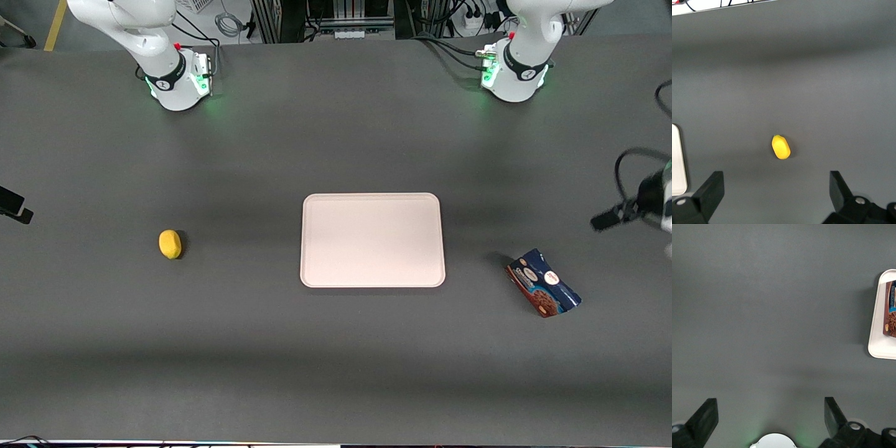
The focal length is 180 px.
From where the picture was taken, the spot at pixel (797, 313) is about 22.0 inches away.
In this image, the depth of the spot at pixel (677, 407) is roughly 25.4 inches.
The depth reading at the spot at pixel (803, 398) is 24.6 inches.
